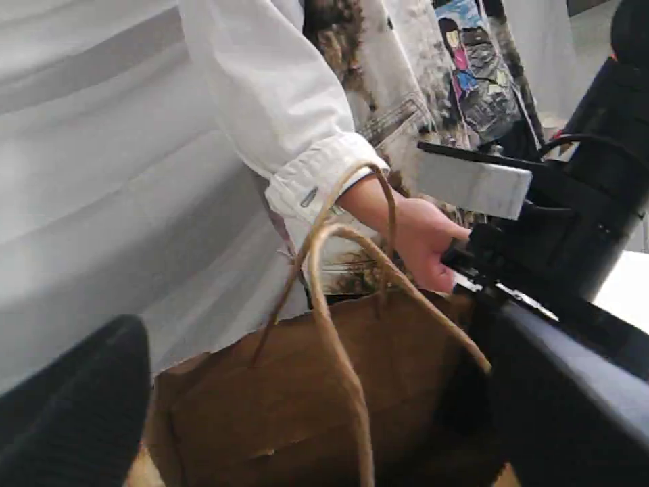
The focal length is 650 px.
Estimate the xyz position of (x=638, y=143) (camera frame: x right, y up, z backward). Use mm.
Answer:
(148, 47, -308)

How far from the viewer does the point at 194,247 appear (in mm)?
1117

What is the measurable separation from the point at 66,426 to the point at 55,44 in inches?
39.15

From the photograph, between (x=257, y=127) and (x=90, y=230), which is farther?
(x=90, y=230)

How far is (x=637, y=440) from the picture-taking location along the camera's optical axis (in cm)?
7.3

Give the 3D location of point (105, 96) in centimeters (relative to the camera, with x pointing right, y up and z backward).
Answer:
(-34.4, 23.0, -101.3)

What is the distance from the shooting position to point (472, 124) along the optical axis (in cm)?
74.3

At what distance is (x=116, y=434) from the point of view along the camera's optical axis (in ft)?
0.340

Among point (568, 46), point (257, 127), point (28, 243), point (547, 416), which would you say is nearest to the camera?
point (547, 416)

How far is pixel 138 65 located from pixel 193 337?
18.17 inches

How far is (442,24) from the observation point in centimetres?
72.2

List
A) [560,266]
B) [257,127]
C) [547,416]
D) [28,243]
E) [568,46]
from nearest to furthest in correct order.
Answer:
[547,416] → [560,266] → [257,127] → [28,243] → [568,46]

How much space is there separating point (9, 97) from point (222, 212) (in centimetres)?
38.6

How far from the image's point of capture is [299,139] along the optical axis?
61.8 centimetres

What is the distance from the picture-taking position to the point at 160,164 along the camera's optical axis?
1.072 m

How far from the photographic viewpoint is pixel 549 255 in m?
0.321

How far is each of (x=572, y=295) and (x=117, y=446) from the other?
26.0 centimetres

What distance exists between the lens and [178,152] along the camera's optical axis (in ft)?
3.576

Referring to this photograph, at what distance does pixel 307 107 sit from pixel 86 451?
54.9cm

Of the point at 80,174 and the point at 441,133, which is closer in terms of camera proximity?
the point at 441,133

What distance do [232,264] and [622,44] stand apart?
923 mm

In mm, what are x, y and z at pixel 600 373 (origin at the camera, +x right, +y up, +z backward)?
(39, -18, -92)

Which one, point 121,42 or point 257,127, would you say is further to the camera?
point 121,42
